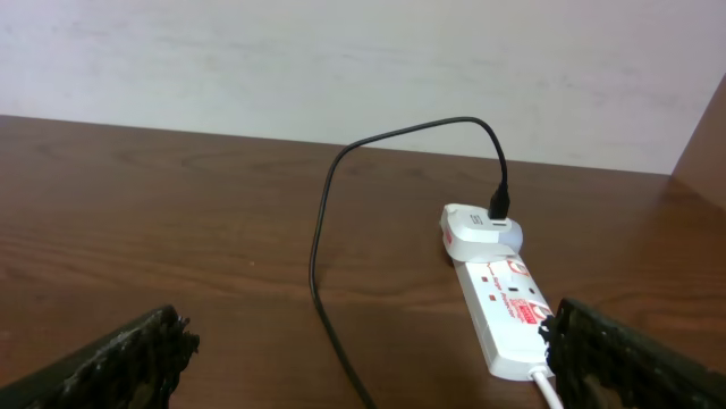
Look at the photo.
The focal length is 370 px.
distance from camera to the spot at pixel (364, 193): 487 millimetres
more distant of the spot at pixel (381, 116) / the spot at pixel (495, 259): The spot at pixel (381, 116)
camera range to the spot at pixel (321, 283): 341 millimetres
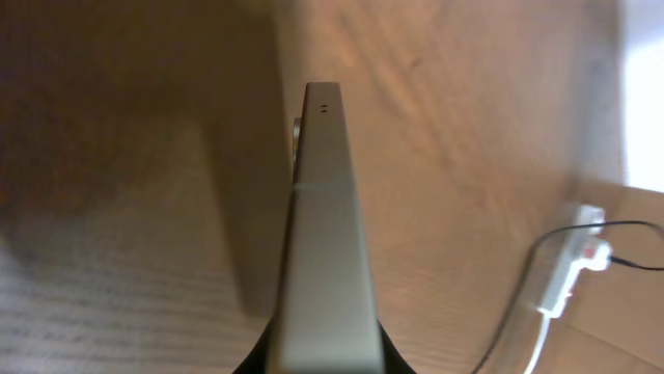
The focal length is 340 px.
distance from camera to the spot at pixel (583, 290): 873 millimetres
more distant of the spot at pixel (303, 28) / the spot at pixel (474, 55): The spot at pixel (474, 55)
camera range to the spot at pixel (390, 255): 233 millimetres
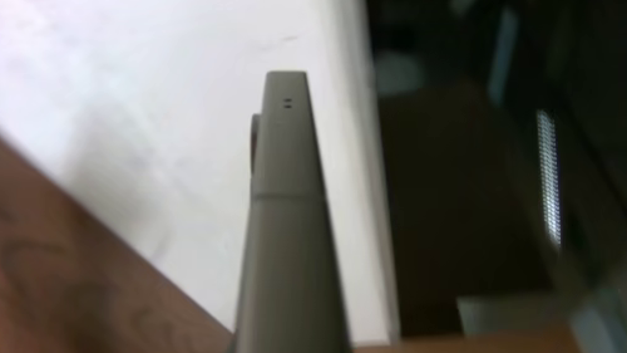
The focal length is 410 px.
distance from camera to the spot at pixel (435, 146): 1316 millimetres
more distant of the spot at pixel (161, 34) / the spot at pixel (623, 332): The spot at pixel (623, 332)
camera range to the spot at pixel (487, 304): 993 millimetres
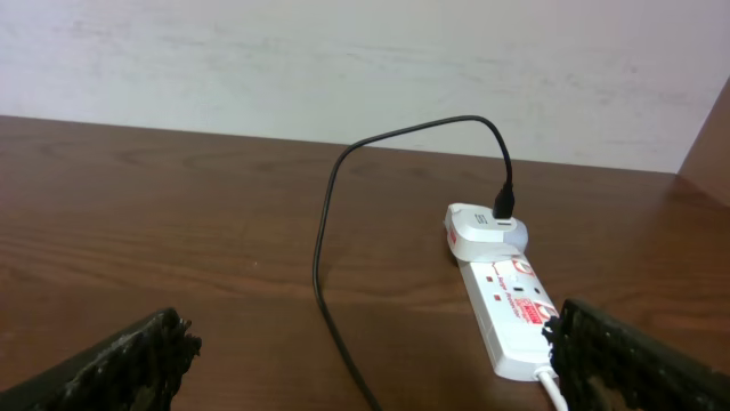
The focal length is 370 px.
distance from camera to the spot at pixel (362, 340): 290 millimetres
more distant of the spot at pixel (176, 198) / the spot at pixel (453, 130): The spot at pixel (453, 130)
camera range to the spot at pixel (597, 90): 576 millimetres
